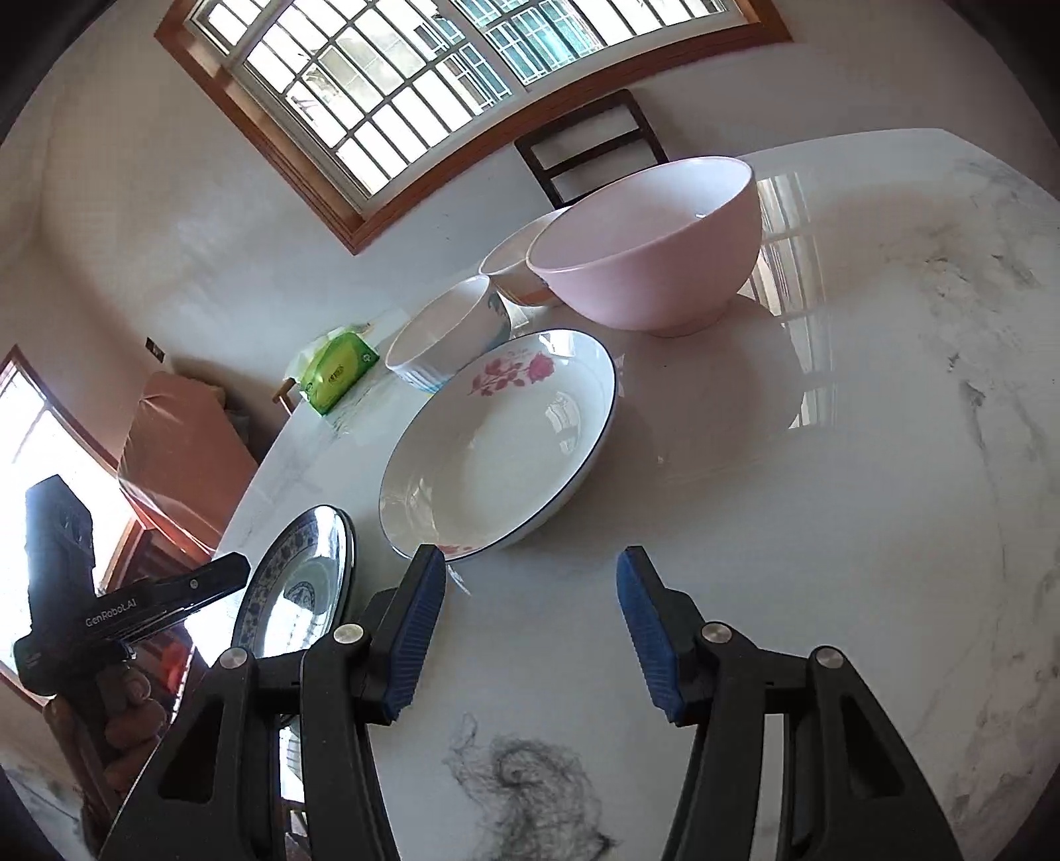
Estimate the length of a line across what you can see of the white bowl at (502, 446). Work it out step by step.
Physical span ≈ 16.1 cm
Edges: (396, 549), (604, 347)
Span in the image = √((604 − 396)² + (549 − 347)²) = 290 px
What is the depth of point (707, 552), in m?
0.147
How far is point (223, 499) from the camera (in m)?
1.787
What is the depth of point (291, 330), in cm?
153.2
